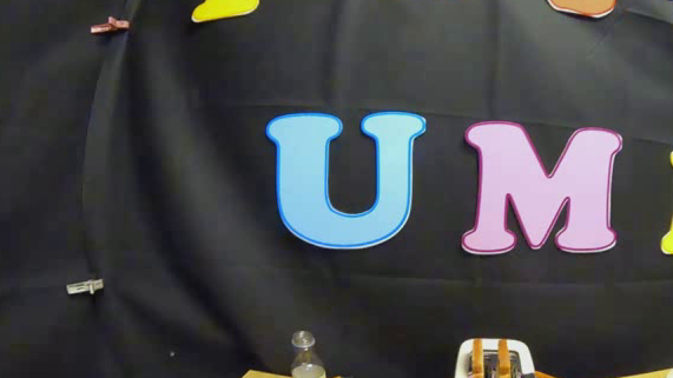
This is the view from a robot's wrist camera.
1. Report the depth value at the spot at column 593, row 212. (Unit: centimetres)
Roughly 66.4 centimetres.
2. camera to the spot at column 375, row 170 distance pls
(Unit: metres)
It's 0.769 metres away.
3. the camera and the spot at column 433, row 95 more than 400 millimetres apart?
yep
